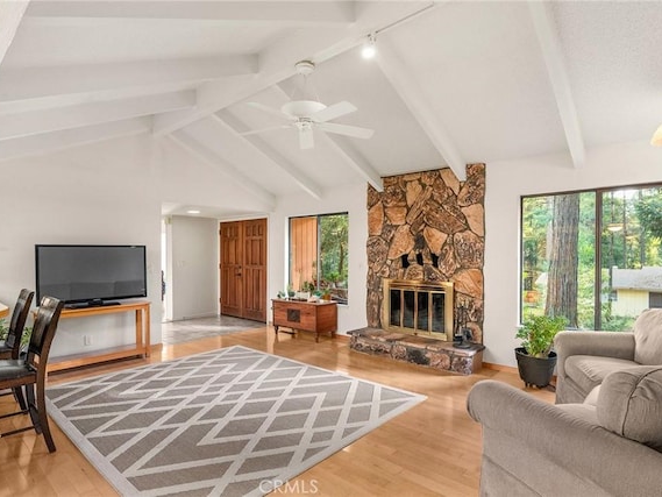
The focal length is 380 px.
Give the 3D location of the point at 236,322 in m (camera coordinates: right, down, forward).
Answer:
(-1.81, 1.44, 7.32)

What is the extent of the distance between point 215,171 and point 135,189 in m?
1.29

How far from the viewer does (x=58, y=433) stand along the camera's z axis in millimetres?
2850

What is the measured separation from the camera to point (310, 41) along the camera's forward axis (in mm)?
2963

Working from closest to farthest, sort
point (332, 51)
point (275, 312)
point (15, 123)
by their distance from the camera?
point (332, 51) < point (15, 123) < point (275, 312)

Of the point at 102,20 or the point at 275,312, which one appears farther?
the point at 275,312

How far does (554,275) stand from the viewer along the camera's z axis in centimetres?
410

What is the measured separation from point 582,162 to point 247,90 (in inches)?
135

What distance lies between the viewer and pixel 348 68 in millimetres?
3489

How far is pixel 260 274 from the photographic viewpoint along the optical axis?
7415mm

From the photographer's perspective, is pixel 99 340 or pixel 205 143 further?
pixel 205 143

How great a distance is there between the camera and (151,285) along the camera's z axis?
214 inches

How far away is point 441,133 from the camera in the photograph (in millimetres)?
3962

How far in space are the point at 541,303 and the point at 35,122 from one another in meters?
5.55

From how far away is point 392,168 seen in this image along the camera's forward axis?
16.8 ft

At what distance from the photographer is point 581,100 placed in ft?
10.4

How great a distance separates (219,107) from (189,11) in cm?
189

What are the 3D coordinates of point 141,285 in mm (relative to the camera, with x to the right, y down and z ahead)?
(-2497, 492, 5046)

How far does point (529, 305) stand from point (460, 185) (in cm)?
164

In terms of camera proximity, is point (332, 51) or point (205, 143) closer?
point (332, 51)

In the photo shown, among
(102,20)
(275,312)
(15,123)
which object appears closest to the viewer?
(102,20)

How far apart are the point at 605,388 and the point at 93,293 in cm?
507

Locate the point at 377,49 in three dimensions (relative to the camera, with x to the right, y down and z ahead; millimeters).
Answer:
(367, -1560, 2950)
